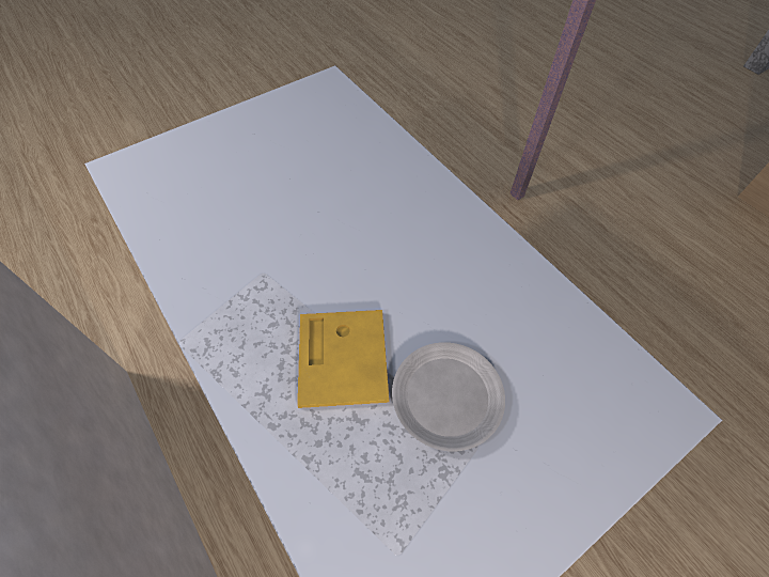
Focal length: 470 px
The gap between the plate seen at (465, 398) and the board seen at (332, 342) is 6 mm.
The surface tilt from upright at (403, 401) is 63°.
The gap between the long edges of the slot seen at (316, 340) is 26 mm.
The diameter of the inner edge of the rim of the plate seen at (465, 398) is 178 mm.
